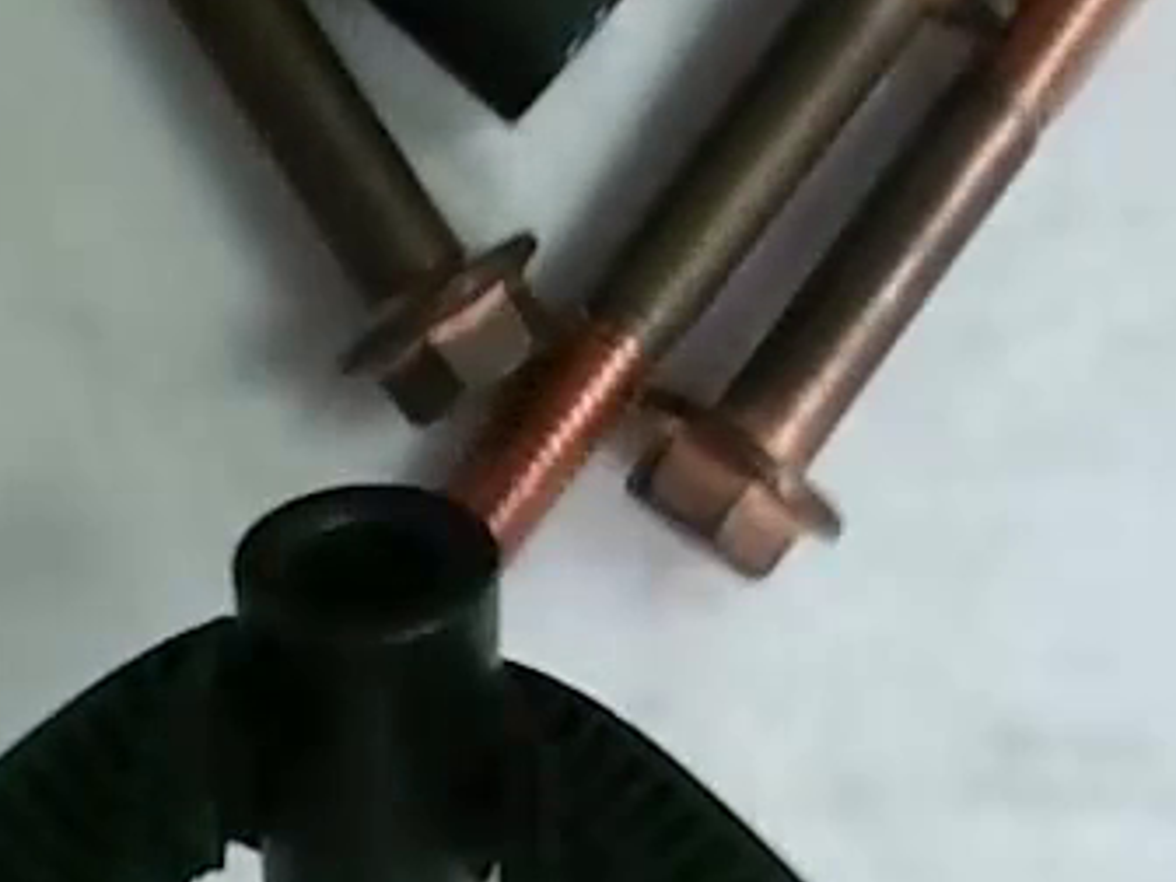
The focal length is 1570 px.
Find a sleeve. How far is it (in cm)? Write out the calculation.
Position in the image: (372, 831)
Edge pixels: (272, 744), (503, 737)
Size in pixels = sqrt((503 - 272)^2 + (744 - 737)^2) = 231 px
Physical size ≈ 1.8 cm
Depth = focal length * physical size / size in pixels = 1570 * 1.8 / 231 = 12.2 cm
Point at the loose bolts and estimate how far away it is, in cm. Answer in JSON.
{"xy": [274, 26], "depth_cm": 13.6}
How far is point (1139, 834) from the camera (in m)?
0.152
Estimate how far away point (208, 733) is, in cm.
11.9
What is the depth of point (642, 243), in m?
0.140
